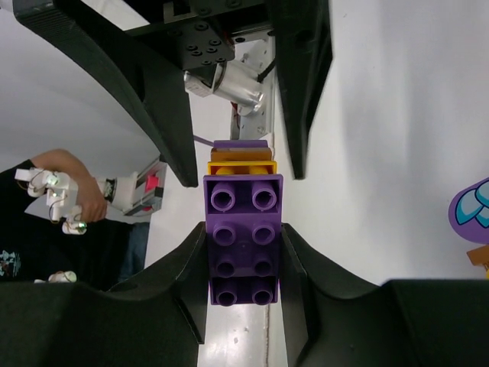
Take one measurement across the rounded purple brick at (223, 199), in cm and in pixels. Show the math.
Actual span ≈ 1.2 cm
Opposite edges: (223, 182), (223, 211)
Apparent span = 211 - 182 = 29 px
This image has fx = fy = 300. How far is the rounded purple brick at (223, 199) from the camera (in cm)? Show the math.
Depth = focal length * actual span / apparent span = 300 * 1.2 / 29 = 12.4 cm
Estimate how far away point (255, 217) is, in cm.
12.2
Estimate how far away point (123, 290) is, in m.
0.069
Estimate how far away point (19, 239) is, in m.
0.917
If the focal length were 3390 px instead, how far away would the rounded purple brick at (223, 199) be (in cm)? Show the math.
Depth = focal length * actual span / apparent span = 3390 * 1.2 / 29 = 140.3 cm
